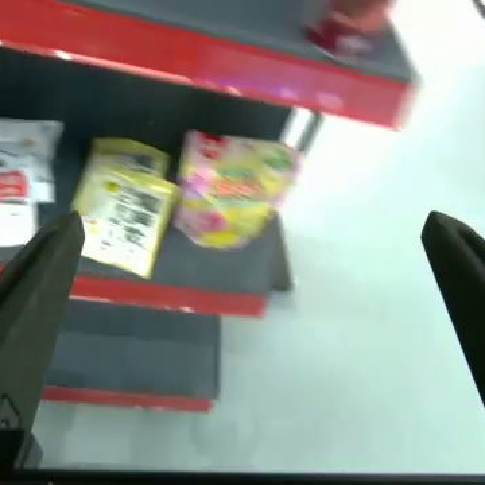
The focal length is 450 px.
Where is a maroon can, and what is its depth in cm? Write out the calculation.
Position in the image: (348, 22)
Edges: (306, 30), (383, 30)
Size in the image = 383 - 306 = 77 px
Real size ≈ 6.3 cm
Distance from the camera = focal length * real size / size in the image = 450 * 6.3 / 77 = 36.8 cm
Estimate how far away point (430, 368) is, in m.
1.336
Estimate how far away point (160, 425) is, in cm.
105.1
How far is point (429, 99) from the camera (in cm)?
210.2
